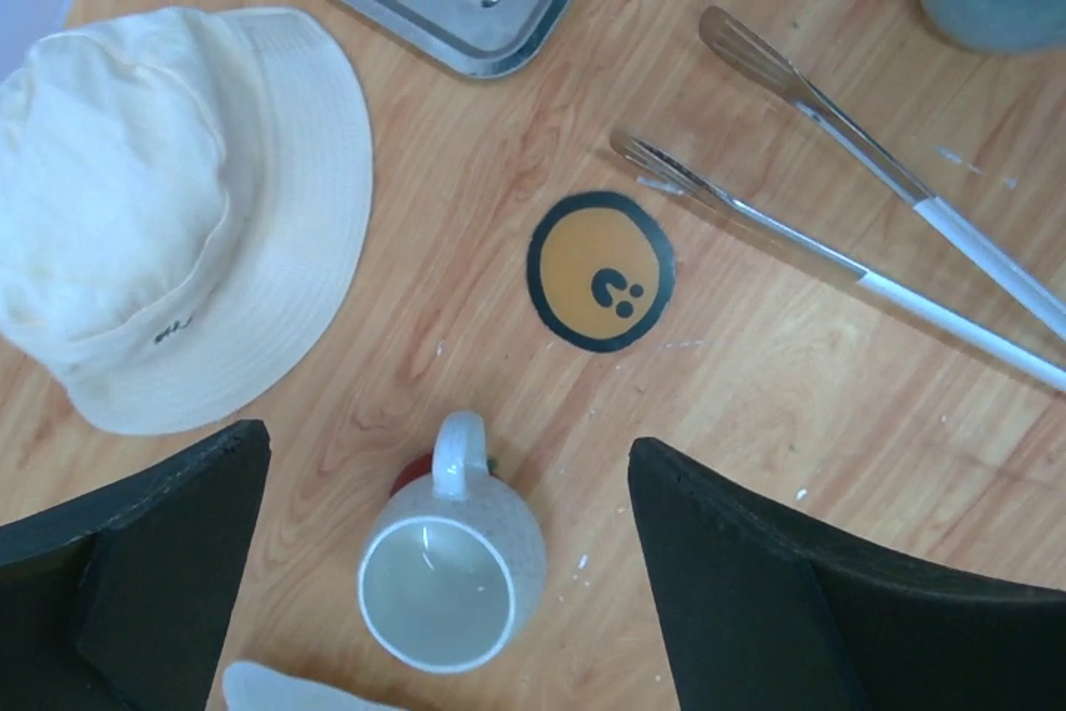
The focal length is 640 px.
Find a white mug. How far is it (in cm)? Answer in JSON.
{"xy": [453, 562], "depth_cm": 38.6}
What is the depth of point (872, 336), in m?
0.337
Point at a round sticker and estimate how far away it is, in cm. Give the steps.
Pixel: (601, 252)
Opposite edges: (545, 217), (653, 325)
Size in the image = sqrt((653 - 545)**2 + (325 - 217)**2) = 153 px
Real size ~ 8.7 cm
Depth = focal length * real size / size in the image = 640 * 8.7 / 153 = 36.4 cm
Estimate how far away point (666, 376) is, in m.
0.361
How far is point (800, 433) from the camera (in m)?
0.346
